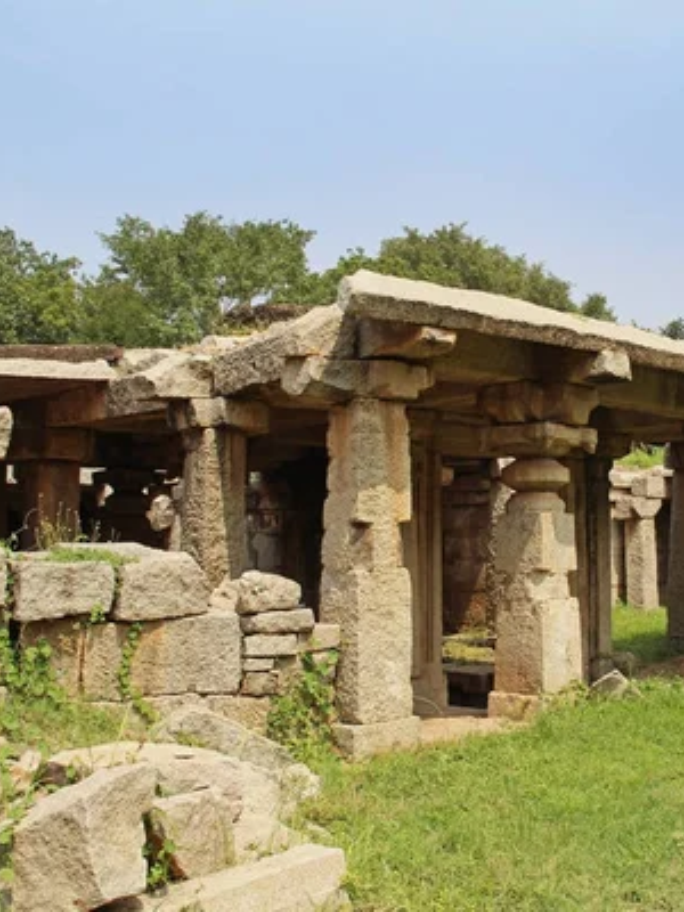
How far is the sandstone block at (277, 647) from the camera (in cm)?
750.4
